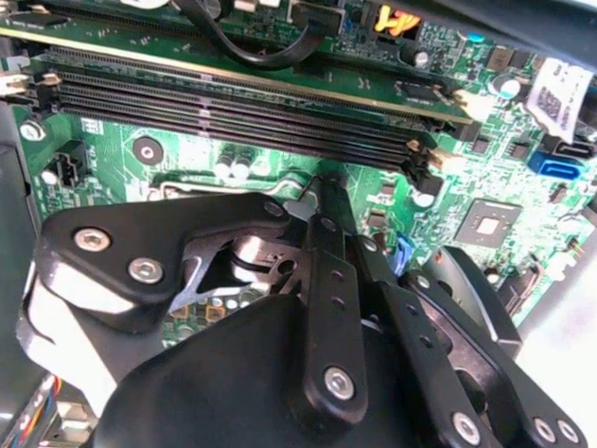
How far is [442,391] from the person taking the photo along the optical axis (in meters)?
0.071

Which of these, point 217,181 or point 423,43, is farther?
point 217,181

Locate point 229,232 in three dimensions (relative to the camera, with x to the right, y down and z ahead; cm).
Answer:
(-1.8, 0.2, 9.6)

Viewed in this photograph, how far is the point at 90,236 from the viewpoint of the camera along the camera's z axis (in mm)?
71

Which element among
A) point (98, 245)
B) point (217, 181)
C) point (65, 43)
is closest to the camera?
point (98, 245)

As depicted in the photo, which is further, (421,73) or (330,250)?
(421,73)

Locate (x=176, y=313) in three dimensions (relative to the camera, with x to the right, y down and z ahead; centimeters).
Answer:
(-6.6, 4.9, 20.4)

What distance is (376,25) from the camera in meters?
0.099

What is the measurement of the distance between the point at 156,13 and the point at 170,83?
0.023m

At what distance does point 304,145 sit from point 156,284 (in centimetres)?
8.9

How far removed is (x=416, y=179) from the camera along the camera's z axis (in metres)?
0.136

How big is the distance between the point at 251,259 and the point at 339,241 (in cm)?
2.7

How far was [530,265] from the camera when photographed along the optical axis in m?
0.166

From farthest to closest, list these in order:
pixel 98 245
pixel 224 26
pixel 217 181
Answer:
pixel 217 181
pixel 224 26
pixel 98 245

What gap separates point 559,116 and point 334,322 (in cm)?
6.4

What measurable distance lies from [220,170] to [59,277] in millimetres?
86

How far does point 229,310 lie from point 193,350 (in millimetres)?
132

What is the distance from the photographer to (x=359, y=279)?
111mm

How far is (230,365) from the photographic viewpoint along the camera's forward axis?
0.066 meters

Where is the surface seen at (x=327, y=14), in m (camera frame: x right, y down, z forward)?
(0.008, -0.058, 0.102)

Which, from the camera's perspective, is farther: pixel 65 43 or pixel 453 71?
pixel 453 71

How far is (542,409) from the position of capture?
0.085 m

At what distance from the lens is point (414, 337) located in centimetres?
8.4
